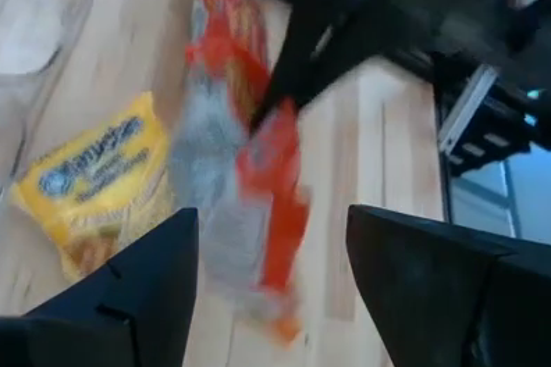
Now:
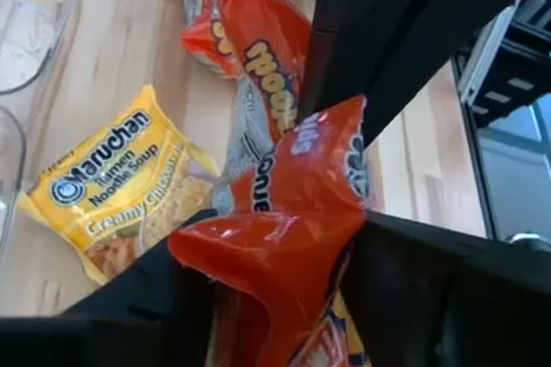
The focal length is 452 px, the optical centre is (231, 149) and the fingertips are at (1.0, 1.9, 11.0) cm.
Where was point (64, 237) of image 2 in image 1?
[45, 229]
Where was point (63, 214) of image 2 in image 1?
[47, 206]
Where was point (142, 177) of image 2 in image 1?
[130, 179]
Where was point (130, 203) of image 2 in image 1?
[115, 204]
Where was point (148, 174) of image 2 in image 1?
[136, 177]
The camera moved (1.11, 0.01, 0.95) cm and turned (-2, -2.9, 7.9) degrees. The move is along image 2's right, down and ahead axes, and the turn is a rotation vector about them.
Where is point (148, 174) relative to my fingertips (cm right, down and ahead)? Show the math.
In image 1: (136, 177)
Lens distortion: small, but the point shifts too little to triangulate reliably
Depth ≈ 34.3 cm
Right of the camera = (x - centre x) * depth / focal length = (148 - 231) * 34.3 / 452 = -6.3 cm
Down from the camera = (y - centre y) * depth / focal length = (174 - 149) * 34.3 / 452 = 1.9 cm
Offset = (right, down, depth) - fingertips = (-6.3, 1.9, 34.3) - (1.0, 1.9, 11.0) = (-7.3, 0.0, 23.3) cm
Between the fingers? no
